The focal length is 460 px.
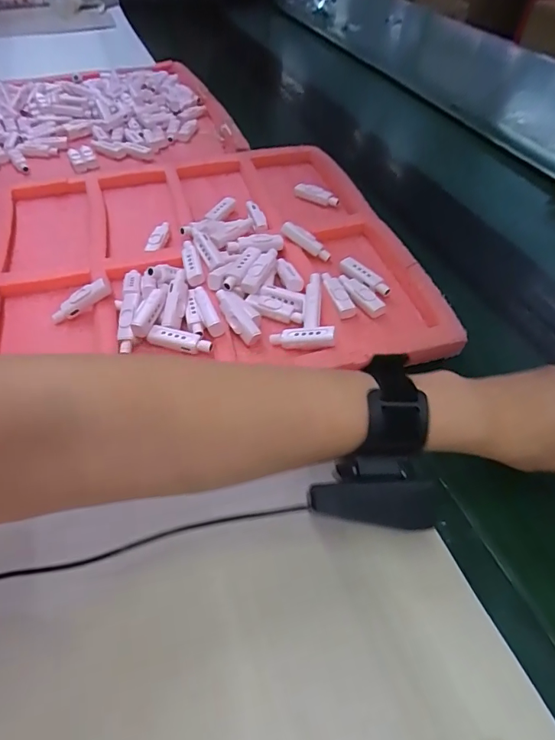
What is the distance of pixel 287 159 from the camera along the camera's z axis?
61.2cm

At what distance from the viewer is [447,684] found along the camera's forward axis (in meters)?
0.247

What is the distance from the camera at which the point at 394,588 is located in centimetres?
27.1

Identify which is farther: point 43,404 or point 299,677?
point 299,677

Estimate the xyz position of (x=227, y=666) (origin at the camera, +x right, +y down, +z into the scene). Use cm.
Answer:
(-2.8, 16.5, 25.6)

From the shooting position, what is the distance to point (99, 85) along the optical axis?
0.747 m

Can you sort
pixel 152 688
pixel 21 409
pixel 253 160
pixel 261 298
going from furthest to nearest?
pixel 253 160 → pixel 261 298 → pixel 152 688 → pixel 21 409

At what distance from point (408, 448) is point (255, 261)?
0.801 ft

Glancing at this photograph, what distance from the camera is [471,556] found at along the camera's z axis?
29.6 cm

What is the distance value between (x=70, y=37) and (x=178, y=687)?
4.448 feet

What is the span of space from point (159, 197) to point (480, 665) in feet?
1.752

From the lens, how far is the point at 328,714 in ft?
0.796

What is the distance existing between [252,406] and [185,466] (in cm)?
4.2

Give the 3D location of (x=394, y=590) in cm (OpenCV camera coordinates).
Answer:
(6.9, 13.0, 27.0)

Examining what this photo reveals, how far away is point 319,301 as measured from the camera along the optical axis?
397 millimetres

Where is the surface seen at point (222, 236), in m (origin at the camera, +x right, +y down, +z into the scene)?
(-0.055, -0.135, 0.465)

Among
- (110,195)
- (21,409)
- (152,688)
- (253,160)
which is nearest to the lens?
(21,409)

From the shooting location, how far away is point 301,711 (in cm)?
24.4

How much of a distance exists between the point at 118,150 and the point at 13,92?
0.894 feet

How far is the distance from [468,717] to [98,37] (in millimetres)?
1454

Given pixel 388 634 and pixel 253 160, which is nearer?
pixel 388 634

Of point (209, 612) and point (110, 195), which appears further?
point (110, 195)

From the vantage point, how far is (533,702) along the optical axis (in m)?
0.239
